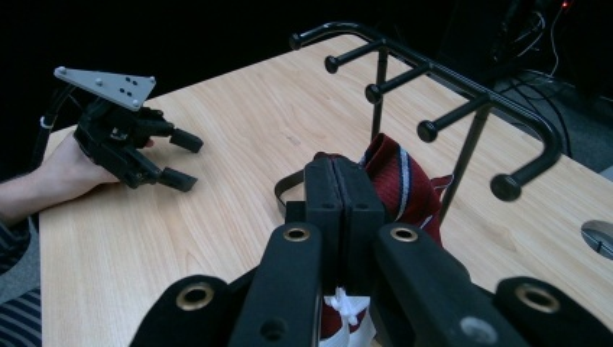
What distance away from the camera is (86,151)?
331 mm

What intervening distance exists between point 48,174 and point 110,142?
0.086 metres

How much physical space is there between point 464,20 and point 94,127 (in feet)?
5.035

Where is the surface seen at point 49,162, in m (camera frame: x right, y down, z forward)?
(-0.287, -0.012, 0.350)

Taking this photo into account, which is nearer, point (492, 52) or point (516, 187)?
point (516, 187)

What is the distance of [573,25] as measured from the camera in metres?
1.355

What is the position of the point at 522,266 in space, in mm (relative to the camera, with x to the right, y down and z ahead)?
(212, 92, 306)

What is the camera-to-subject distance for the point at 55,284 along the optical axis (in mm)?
314

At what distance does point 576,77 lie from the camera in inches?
54.69

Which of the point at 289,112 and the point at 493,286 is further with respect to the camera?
the point at 289,112

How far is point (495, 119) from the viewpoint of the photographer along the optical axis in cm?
45.4

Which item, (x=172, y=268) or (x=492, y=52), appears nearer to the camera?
(x=172, y=268)

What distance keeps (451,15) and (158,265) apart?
4.471 ft

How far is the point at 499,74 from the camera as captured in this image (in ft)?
4.837

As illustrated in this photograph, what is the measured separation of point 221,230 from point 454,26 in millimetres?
1514

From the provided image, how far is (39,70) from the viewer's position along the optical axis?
31.06 inches

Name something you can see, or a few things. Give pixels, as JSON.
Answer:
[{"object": "red cloth", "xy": [401, 180]}, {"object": "white label", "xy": [346, 307]}]

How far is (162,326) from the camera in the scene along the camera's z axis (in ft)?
0.168
